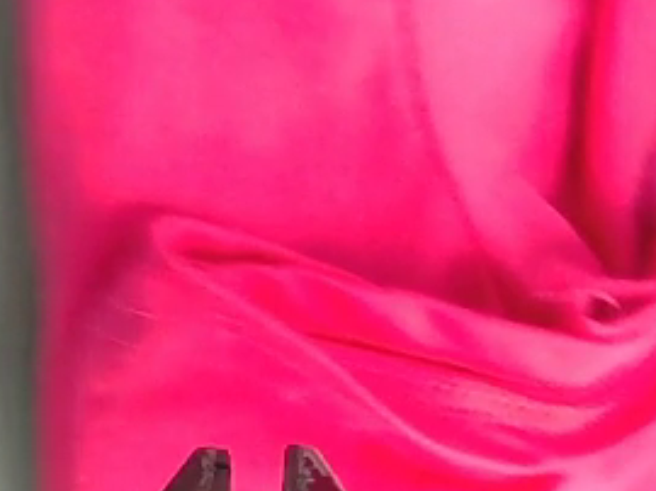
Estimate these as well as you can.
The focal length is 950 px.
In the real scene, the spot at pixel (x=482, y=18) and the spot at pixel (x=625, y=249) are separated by 7 cm, point to point.
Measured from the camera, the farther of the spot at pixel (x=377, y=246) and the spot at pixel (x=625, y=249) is the spot at pixel (x=625, y=249).
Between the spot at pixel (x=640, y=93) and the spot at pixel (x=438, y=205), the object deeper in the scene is the spot at pixel (x=640, y=93).
